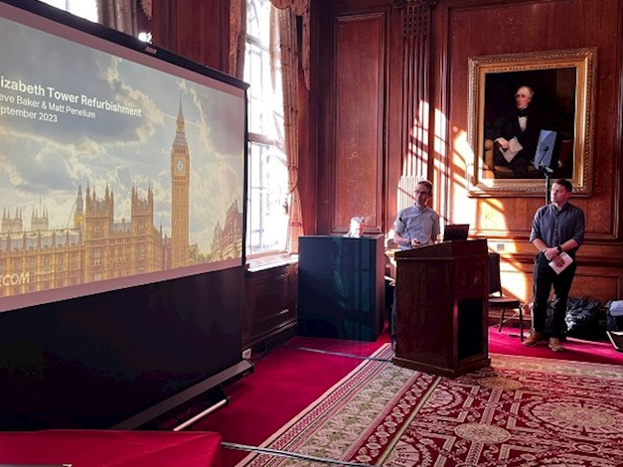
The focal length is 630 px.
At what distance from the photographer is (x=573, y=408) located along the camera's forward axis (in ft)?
13.2

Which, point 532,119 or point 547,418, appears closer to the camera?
point 547,418

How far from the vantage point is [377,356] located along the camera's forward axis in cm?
539

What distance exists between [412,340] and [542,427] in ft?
4.49

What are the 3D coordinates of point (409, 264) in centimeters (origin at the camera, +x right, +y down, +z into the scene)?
(75, 24, 485)

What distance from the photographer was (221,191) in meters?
4.28

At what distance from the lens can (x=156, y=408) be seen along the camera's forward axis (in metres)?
3.52

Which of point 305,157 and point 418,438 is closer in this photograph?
point 418,438

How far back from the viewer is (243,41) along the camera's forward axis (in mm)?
5459

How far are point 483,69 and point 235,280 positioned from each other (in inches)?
155

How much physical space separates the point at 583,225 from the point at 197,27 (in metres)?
3.67

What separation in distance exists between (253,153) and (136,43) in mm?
2838

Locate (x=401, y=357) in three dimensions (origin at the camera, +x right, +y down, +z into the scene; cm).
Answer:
(71, 97, 499)

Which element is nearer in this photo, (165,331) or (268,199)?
(165,331)

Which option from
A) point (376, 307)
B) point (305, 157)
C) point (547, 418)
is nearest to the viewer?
point (547, 418)

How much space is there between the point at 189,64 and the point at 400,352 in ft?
8.83

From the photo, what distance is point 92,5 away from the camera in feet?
12.6

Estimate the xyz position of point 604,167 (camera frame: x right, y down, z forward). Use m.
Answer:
(3.00, -0.68, 6.47)

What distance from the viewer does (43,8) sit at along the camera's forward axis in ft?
9.12

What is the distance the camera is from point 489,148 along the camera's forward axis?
269 inches

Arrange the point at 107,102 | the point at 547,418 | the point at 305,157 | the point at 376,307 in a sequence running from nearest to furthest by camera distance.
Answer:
the point at 107,102, the point at 547,418, the point at 376,307, the point at 305,157

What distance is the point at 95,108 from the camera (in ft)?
10.2

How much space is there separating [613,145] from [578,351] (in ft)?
7.21
